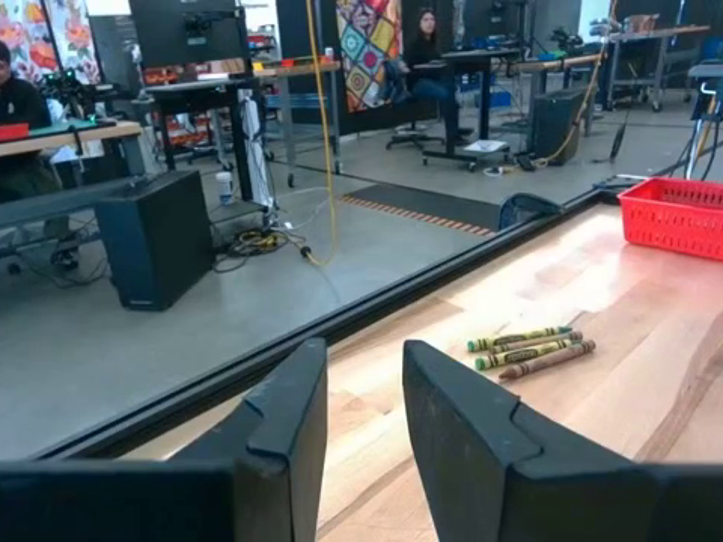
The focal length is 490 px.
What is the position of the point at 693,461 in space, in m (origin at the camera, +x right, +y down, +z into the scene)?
(0.192, 0.111, 0.296)

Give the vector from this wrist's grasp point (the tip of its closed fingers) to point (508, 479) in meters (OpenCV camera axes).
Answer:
(0.017, 0.005, -0.049)

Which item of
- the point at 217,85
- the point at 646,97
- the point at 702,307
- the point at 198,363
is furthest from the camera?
the point at 646,97

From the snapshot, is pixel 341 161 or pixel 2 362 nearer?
pixel 2 362

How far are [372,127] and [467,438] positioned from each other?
18.911 feet

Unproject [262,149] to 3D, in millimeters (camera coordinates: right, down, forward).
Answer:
(-708, -863, 3436)

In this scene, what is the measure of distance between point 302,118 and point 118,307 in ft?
9.79

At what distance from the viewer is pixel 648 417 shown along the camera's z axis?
1.083 ft

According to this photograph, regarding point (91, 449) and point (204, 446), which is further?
point (91, 449)

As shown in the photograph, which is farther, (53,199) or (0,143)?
(53,199)

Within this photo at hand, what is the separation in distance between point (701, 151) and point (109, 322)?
2196 mm

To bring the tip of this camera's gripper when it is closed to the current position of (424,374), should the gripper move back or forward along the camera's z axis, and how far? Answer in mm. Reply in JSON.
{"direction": "back", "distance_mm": 21}

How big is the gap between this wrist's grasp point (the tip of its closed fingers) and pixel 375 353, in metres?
0.31

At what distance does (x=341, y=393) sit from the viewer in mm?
366

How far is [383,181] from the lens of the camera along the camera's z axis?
4.03 metres

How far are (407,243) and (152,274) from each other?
4.509 feet

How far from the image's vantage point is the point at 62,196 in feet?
7.07

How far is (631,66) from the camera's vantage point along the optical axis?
5.11 meters

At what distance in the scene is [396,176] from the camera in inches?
163.02

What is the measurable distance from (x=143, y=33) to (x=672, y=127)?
4.50 meters

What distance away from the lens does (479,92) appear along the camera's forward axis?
14.228ft

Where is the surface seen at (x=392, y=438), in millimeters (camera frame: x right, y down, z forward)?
(20, 110, 321)

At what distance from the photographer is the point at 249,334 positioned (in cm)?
197.8

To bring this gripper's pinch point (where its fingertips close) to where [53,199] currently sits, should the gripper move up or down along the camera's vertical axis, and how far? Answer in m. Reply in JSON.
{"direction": "up", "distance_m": 0.351}

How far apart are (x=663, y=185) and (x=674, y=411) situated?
15.88 inches

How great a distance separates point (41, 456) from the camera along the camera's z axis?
294 mm

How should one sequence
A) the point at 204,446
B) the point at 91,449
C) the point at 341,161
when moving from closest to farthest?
1. the point at 204,446
2. the point at 91,449
3. the point at 341,161
